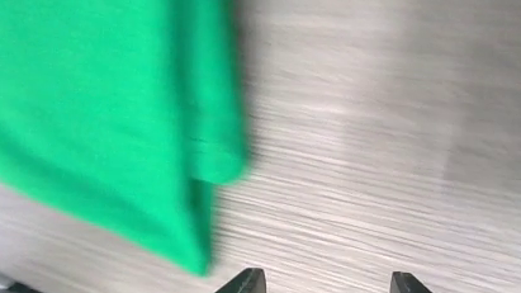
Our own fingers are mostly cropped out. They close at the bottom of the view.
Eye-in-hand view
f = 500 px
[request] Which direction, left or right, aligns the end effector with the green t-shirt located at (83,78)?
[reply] left
